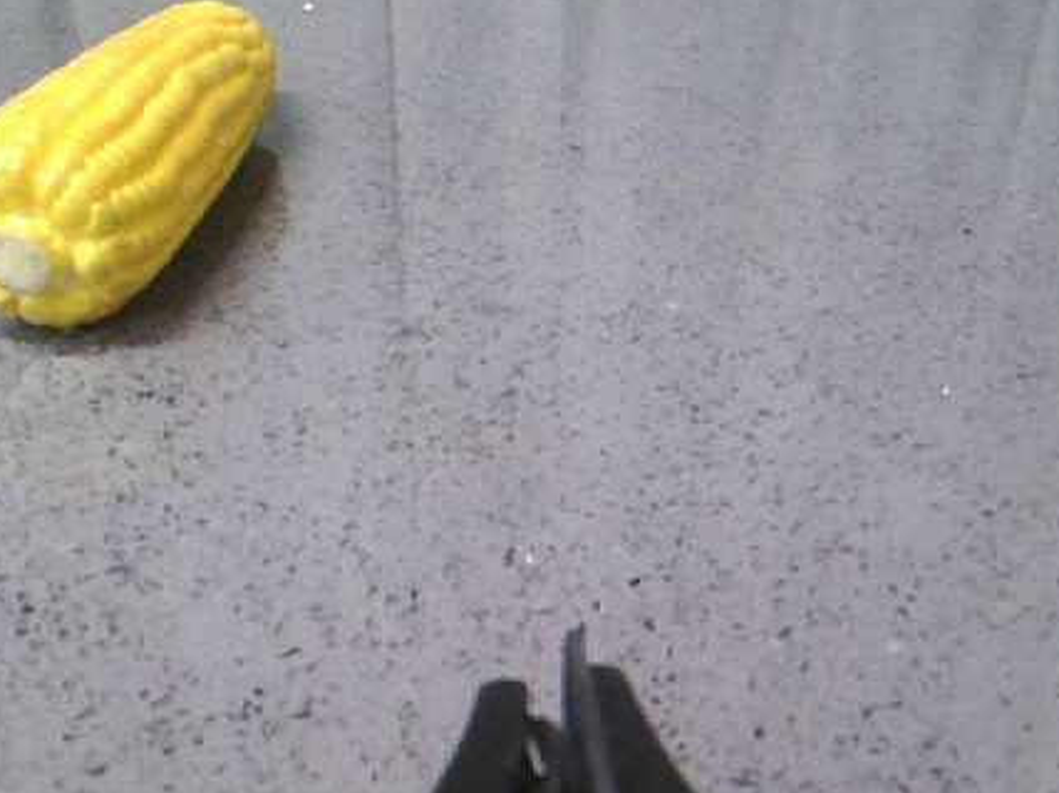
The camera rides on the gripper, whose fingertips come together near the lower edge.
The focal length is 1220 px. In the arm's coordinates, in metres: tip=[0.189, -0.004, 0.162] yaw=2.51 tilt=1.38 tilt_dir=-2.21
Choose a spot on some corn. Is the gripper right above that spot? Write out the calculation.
Corn: at (63, 201)
Spot straight below the gripper: below the picture
Error right in the picture ≈ -0.105 m
Error up in the picture ≈ 0.172 m
Picture right, in the arm's axes = (cos(yaw), sin(yaw)) = (cos(2.51), sin(2.51)) = (-0.807, 0.590)
Picture up, in the arm's axes = (-sin(yaw), cos(yaw)) = (-0.590, -0.807)
Move = error right × picture right + error up × picture up = -0.105 × (-0.807, 0.590) + 0.172 × (-0.590, -0.807) = (-0.017, -0.201) m
New position = tip + move = (0.189, -0.004) + (-0.017, -0.201) = (0.172, -0.205) m
Length of the move = √((-0.017)² + (-0.201)²) = 0.202 m
Lined up (within 0.02 m)? 0.202 ≥ 0.02, so no
